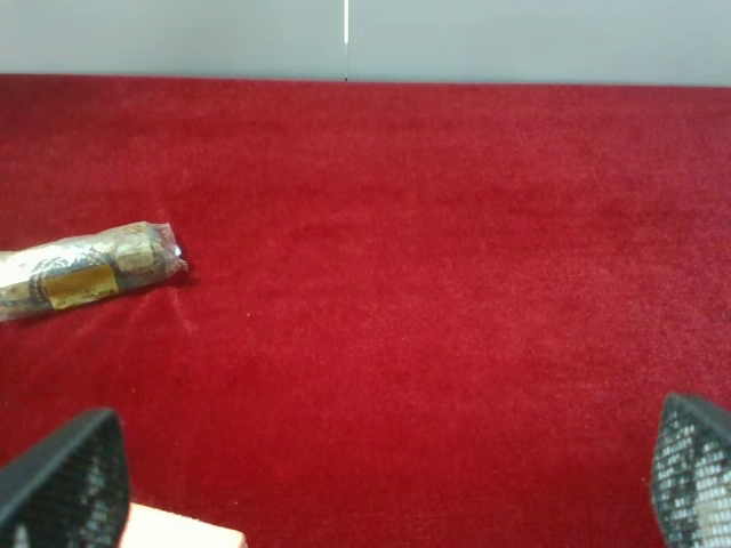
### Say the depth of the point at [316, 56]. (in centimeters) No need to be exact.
66 cm

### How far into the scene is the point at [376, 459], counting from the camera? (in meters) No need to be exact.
0.40 m

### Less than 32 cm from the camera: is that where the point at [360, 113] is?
No

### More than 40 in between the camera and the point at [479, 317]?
No

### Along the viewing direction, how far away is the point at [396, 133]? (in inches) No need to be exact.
24 in

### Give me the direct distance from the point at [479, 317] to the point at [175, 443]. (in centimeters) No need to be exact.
21 cm

